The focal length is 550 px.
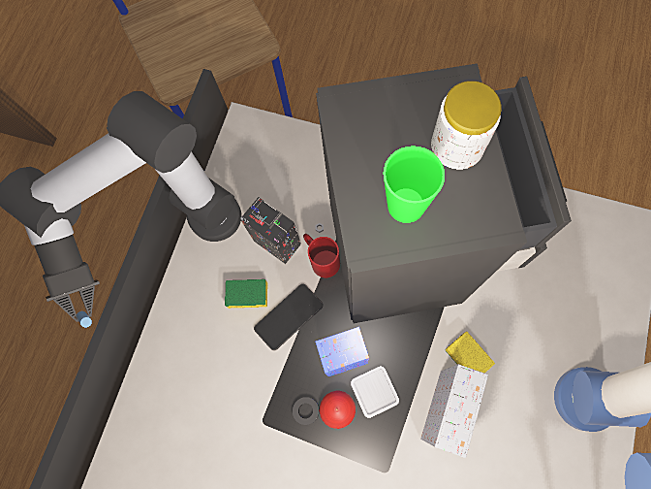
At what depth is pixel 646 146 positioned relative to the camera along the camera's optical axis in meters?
2.18

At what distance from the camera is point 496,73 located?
231.5cm

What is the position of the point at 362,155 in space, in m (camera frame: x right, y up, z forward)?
(0.056, 0.134, 0.822)

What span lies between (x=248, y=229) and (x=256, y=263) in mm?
124

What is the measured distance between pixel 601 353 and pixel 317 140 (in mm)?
849

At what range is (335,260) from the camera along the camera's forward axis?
3.890 feet

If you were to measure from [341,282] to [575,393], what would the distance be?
0.56 metres

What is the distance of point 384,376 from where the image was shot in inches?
47.85

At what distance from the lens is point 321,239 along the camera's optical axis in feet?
3.97

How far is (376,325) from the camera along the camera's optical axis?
49.27 inches

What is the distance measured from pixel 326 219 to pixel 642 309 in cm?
77.5

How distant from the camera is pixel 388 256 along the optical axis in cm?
77.5

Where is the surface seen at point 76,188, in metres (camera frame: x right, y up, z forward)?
(-0.432, 0.097, 0.981)

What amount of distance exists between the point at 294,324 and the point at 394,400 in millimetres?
281

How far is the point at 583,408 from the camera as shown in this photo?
1047 mm

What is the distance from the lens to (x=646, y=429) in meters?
1.88

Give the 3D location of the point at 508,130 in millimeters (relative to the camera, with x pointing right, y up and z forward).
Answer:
(321, 201, 940)

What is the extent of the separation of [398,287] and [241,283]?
45.7 centimetres
